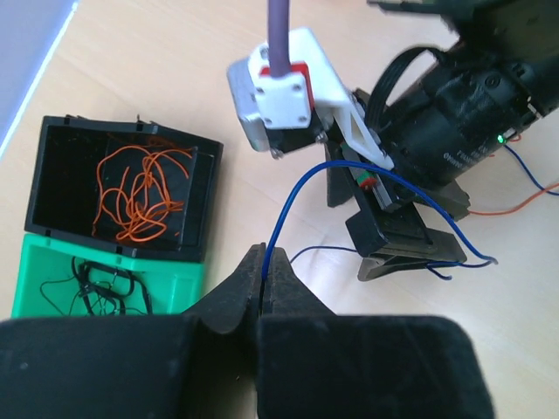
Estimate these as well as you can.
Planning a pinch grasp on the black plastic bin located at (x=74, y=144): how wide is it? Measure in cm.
Roughly 11.7 centimeters
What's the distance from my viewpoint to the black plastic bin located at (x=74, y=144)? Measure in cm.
Roughly 36.9 centimeters
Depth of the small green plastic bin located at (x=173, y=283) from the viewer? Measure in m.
Roughly 0.325 meters
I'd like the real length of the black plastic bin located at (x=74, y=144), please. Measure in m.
Roughly 0.180 meters
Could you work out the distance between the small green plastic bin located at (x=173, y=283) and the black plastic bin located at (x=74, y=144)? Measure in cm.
Roughly 19.3 centimeters
